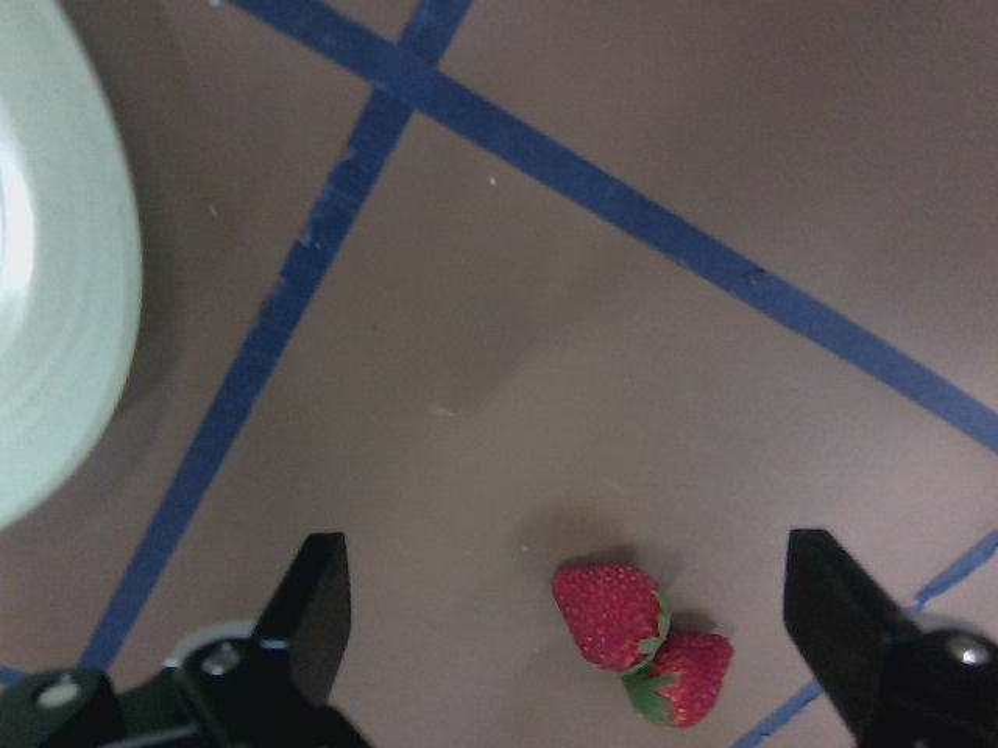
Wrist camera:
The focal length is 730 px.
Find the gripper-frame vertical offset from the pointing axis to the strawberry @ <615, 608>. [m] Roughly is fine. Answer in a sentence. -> The up/down move of the end effector in its own frame that lines it up with the strawberry @ <615, 608> is 0.04 m down.
